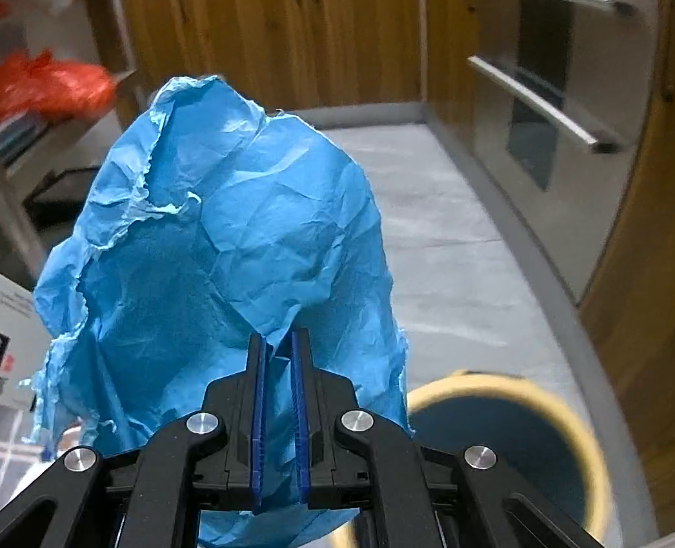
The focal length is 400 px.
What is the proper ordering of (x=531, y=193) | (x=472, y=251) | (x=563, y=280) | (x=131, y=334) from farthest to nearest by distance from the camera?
(x=472, y=251) > (x=531, y=193) > (x=563, y=280) > (x=131, y=334)

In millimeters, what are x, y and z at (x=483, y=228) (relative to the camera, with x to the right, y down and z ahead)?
(385, -113, 988)

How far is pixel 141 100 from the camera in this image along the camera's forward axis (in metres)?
0.780

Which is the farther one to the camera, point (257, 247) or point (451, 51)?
point (451, 51)

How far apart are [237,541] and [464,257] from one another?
0.861 m

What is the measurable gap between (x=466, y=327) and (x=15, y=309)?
2.424 feet

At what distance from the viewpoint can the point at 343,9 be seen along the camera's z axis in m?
1.157

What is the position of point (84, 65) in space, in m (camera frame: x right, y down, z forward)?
(-0.448, -0.378, 0.538)

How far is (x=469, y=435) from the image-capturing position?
1.349 feet

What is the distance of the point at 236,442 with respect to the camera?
75 millimetres

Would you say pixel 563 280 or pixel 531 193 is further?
pixel 531 193

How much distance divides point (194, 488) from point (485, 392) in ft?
1.188

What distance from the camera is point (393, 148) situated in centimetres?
134.3

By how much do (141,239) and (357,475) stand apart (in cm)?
10.0

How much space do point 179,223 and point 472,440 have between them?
1.370 ft

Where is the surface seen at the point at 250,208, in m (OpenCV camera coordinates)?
(-0.027, -0.021, 0.123)

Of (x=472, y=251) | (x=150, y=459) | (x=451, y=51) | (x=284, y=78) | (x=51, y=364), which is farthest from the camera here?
(x=284, y=78)

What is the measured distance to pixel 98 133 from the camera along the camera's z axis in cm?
116.7

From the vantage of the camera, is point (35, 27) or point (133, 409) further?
point (35, 27)

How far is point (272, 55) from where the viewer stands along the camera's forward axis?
1.248 m

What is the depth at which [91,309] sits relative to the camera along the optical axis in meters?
0.121

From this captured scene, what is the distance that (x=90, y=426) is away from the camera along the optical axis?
116 mm

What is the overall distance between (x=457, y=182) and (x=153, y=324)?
1.156 meters
